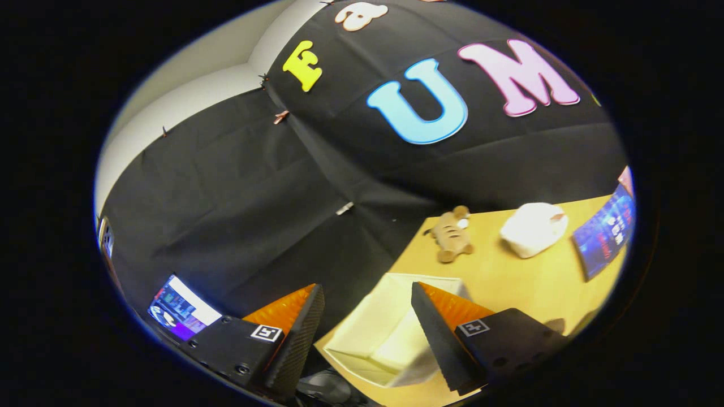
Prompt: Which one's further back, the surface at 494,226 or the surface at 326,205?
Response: The surface at 326,205

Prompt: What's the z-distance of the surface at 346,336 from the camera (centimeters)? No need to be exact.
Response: 32 centimetres

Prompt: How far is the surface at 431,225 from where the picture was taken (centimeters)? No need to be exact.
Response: 79 centimetres

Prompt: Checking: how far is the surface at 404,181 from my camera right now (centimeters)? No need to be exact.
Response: 87 centimetres

